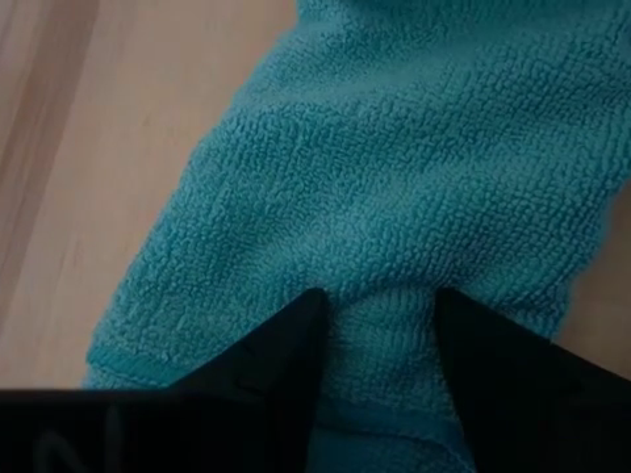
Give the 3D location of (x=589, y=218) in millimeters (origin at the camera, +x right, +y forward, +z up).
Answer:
(63, 92, 4)

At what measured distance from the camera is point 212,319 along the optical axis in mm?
119

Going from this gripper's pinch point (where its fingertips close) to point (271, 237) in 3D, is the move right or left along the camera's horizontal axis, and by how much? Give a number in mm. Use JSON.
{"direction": "left", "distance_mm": 31}

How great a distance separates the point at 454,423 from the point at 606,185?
0.07 metres

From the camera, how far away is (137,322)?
11.9 centimetres

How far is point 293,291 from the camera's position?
11.3 centimetres

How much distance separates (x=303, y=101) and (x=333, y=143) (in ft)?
0.05

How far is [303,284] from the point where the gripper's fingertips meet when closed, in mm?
24

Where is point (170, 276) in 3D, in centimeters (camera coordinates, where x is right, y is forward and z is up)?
(-3.9, 11.8, -1.1)

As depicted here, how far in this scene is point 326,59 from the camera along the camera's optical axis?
11.9 cm

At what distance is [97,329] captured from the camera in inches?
4.79

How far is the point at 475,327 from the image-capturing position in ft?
0.27

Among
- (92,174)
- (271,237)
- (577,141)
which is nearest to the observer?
(577,141)

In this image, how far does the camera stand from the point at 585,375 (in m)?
0.06

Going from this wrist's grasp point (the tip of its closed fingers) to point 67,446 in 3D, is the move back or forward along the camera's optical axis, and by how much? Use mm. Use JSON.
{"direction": "back", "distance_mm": 72}

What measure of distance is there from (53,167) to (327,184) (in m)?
0.10

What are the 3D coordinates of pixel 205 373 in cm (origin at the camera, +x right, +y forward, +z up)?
(-1.6, 6.5, -2.1)

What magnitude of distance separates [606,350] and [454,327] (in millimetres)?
35

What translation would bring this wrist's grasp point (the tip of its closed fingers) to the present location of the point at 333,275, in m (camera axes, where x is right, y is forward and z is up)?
(-0.015, -0.001, 0.010)

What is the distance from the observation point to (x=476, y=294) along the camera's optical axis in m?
0.10

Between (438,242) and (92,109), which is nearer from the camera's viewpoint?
(438,242)

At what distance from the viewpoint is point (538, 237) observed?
0.313 ft

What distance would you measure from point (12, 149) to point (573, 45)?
181mm

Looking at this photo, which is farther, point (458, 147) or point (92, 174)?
point (92, 174)

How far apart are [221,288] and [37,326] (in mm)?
67

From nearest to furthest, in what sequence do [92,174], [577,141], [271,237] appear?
[577,141] < [271,237] < [92,174]
